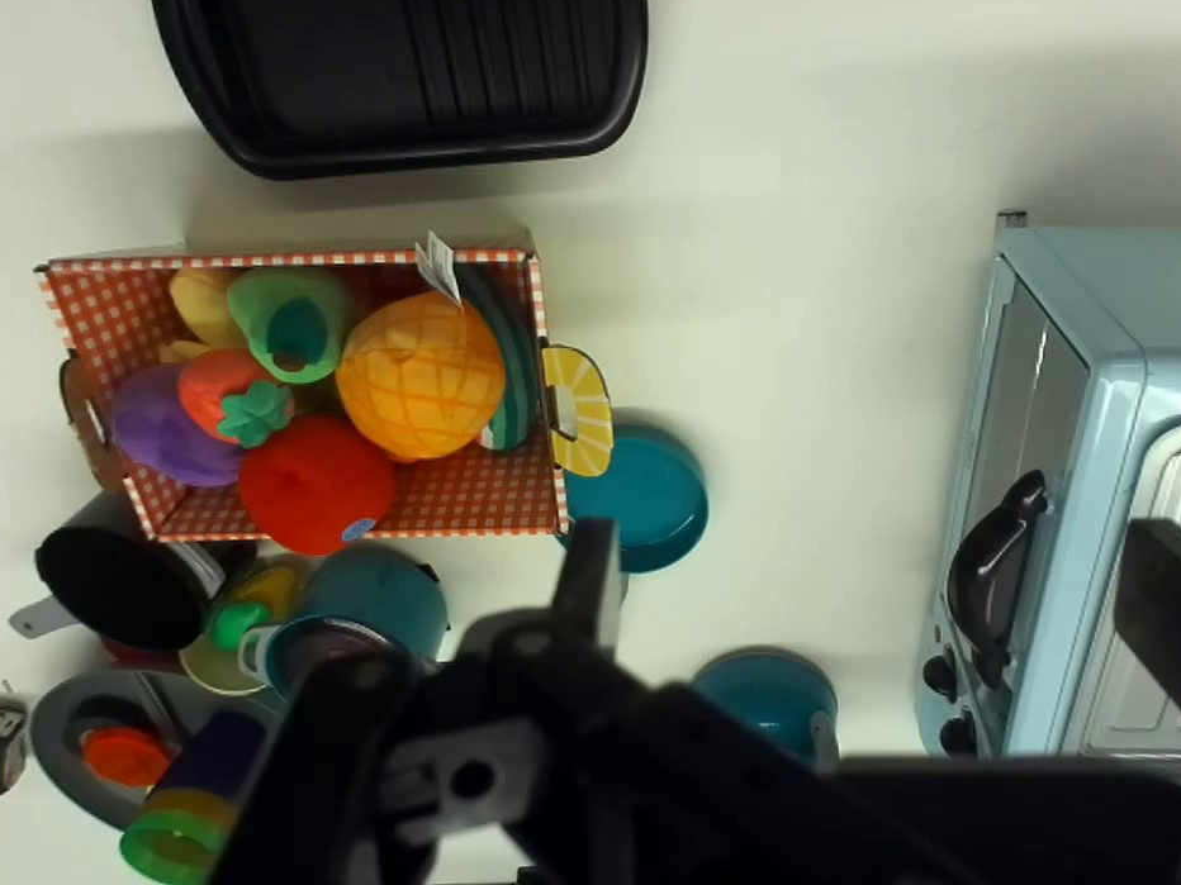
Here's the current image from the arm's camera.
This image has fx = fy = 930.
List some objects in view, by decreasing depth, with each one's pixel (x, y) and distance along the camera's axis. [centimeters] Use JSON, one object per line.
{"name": "teal mug", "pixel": [781, 695], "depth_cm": 70.6}
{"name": "teal bowl", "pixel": [653, 488], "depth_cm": 65.5}
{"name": "teal mug", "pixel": [363, 598], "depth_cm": 64.2}
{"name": "red checkered box", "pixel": [114, 315], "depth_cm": 53.2}
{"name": "red plush tomato", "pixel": [317, 485], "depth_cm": 51.2}
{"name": "purple plush eggplant", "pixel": [151, 424], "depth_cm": 51.0}
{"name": "red plush tomato", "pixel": [228, 394], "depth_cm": 48.6}
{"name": "green plush avocado", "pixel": [295, 322], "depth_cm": 48.6}
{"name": "orange plush fruit", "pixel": [422, 376], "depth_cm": 47.6}

